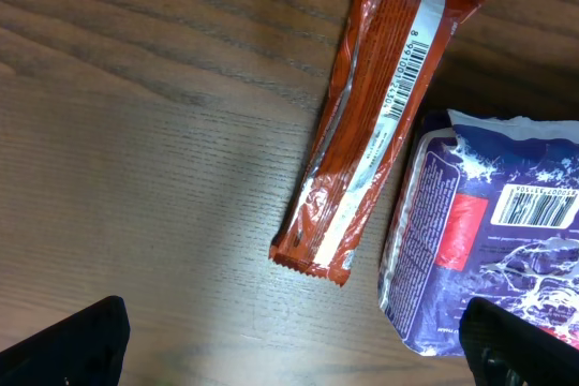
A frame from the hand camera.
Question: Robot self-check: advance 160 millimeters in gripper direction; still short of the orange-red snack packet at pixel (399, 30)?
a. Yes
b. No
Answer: b

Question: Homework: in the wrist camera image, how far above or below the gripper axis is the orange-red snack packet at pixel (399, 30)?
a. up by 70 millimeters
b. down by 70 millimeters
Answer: a

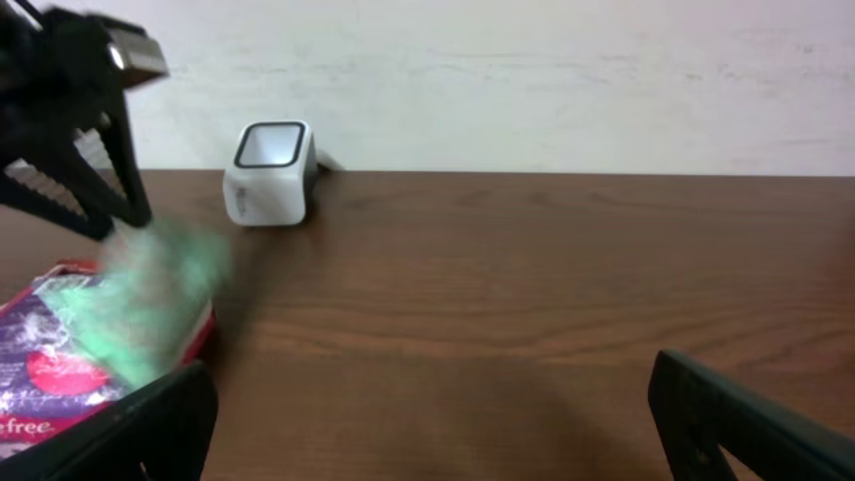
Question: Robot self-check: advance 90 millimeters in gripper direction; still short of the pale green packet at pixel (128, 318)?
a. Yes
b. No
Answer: a

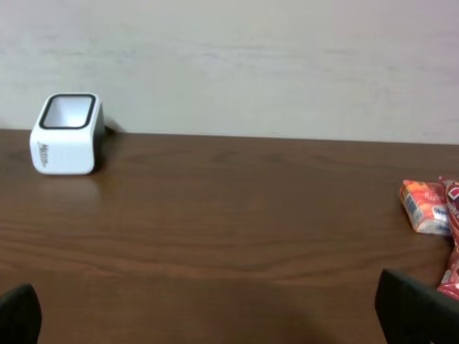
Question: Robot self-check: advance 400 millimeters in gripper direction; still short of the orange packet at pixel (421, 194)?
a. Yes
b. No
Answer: b

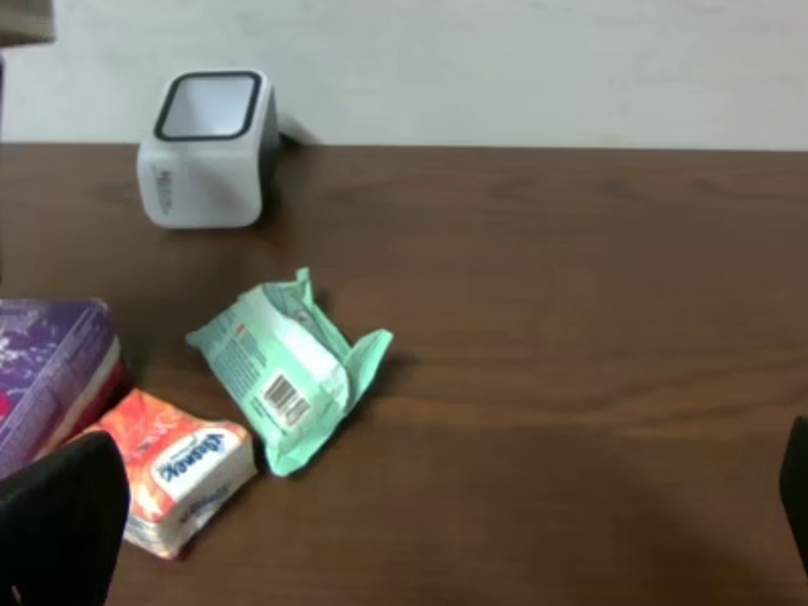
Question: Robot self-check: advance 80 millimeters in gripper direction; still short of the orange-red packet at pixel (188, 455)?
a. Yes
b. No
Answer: a

